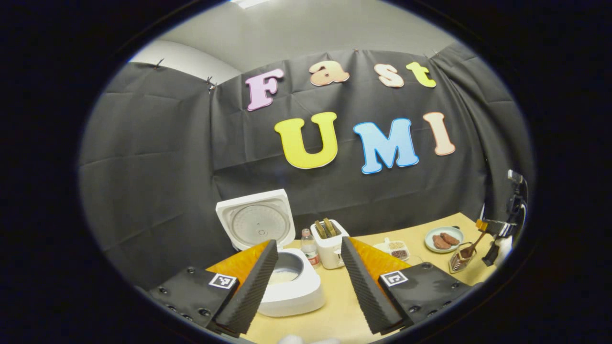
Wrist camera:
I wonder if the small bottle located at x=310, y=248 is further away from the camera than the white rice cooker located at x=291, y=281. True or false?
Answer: True.
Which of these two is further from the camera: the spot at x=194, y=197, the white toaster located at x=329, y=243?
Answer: The spot at x=194, y=197.
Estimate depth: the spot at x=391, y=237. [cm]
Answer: Approximately 64.0 cm.
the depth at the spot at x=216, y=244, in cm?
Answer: Approximately 78.2 cm.
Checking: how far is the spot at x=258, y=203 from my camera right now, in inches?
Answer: Approximately 18.5 in.
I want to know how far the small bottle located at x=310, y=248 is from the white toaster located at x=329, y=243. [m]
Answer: Approximately 0.094 m.
